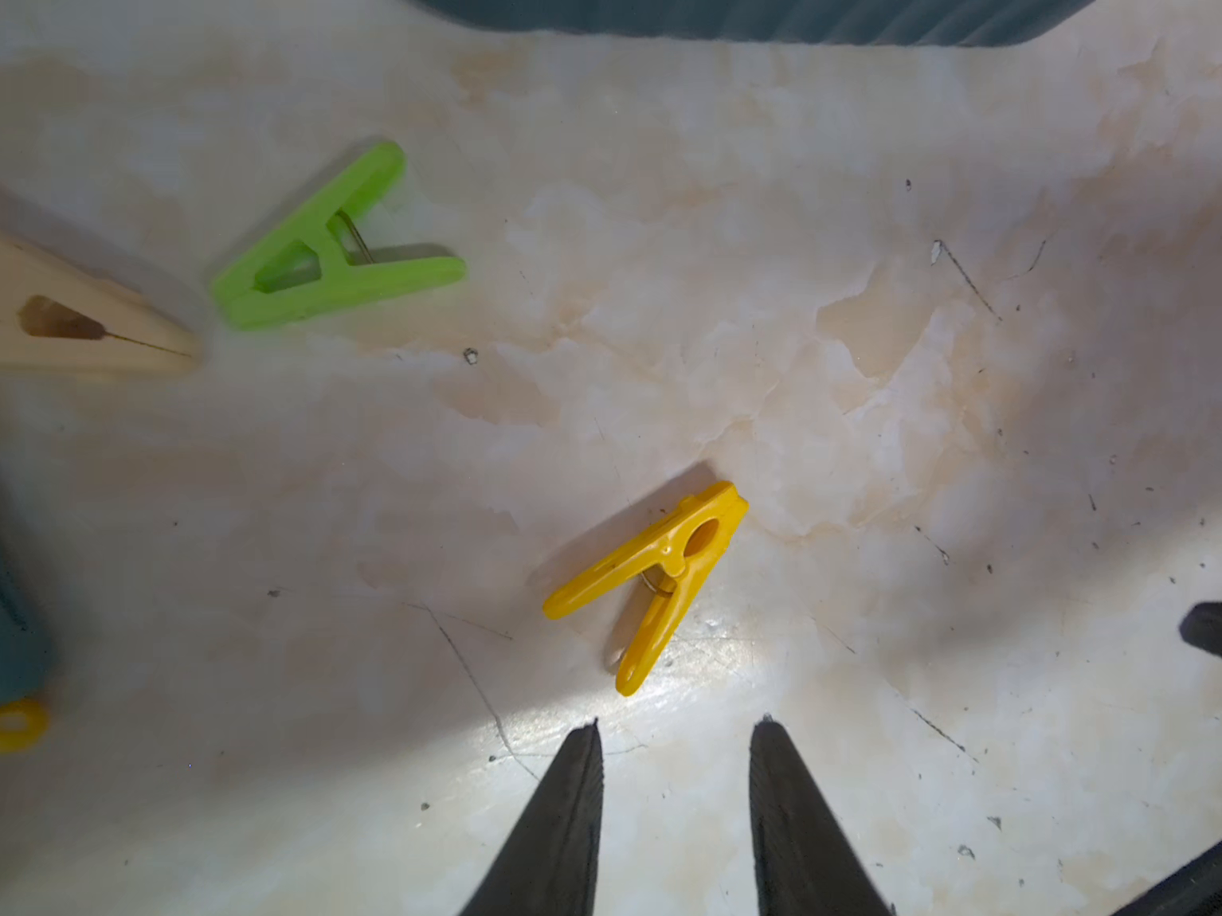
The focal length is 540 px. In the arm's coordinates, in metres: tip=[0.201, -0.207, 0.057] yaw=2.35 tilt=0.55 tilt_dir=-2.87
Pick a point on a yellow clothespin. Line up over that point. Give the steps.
Yellow clothespin: pixel (656, 581)
Going straight down, the gripper lands at: (619, 680)
Error right in the image ≈ 0.010 m
Error up in the image ≈ 0.023 m
Image right, in the arm's axes = (cos(yaw), sin(yaw)) = (cos(2.35), sin(2.35)) = (-0.703, 0.711)
Image up, in the arm's axes = (-sin(yaw), cos(yaw)) = (-0.711, -0.703)
Move = error right × image right + error up × image up = 0.010 × (-0.703, 0.711) + 0.023 × (-0.711, -0.703) = (-0.023, -0.009) m
New position = tip + move = (0.201, -0.207) + (-0.023, -0.009) = (0.178, -0.216) m
Length of the move = √((-0.023)² + (-0.009)²) = 0.025 m
Lined up before moving (within 0.02 m)? 0.025 ≥ 0.02, so no
